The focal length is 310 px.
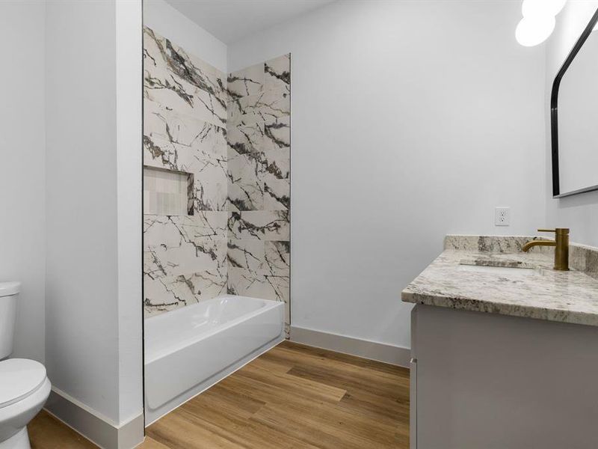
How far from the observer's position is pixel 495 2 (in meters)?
1.90

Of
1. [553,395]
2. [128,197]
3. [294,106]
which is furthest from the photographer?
[294,106]

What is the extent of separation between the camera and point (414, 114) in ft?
7.05

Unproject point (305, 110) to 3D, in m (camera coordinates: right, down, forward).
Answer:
(0.05, -0.95, 2.56)

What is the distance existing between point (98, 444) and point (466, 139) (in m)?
2.63

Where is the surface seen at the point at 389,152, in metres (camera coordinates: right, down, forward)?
(0.66, -0.53, 2.23)

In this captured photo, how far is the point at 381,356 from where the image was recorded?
2262 mm

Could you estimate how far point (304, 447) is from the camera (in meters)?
1.42

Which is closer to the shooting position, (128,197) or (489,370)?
(489,370)

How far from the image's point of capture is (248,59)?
9.46ft

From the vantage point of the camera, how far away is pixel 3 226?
5.42 ft

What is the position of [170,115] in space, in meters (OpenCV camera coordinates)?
(-1.02, -0.87, 2.44)

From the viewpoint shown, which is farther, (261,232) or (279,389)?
(261,232)

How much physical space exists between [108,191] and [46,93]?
3.05 ft

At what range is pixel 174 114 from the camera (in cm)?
248

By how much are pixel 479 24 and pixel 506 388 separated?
2.16 metres

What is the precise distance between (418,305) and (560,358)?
315 mm

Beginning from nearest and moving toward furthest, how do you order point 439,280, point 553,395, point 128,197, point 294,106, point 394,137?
point 553,395 → point 439,280 → point 128,197 → point 394,137 → point 294,106

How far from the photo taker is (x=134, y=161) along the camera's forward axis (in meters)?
1.45

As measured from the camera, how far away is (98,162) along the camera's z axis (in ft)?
4.81

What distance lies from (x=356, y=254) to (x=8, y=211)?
7.08ft

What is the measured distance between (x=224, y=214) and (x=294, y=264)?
0.89 metres

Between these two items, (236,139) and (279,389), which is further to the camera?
(236,139)
